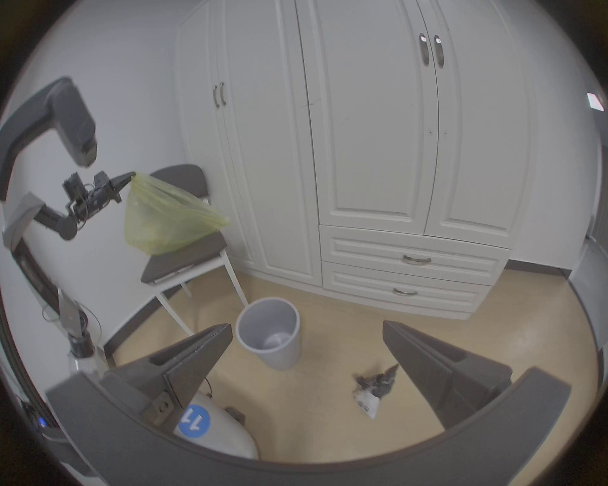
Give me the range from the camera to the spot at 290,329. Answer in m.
The spot at 290,329 sits about 0.669 meters away.
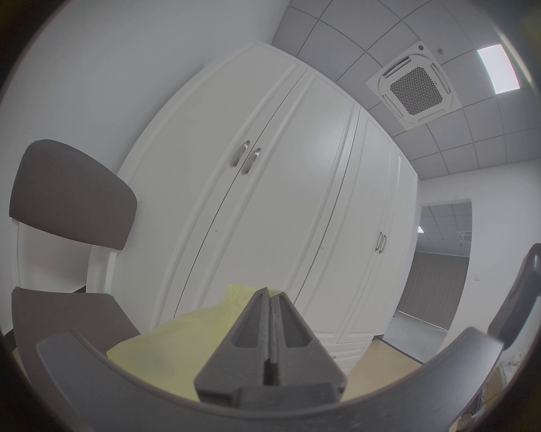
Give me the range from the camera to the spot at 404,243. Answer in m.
The spot at 404,243 sits about 0.765 meters away.
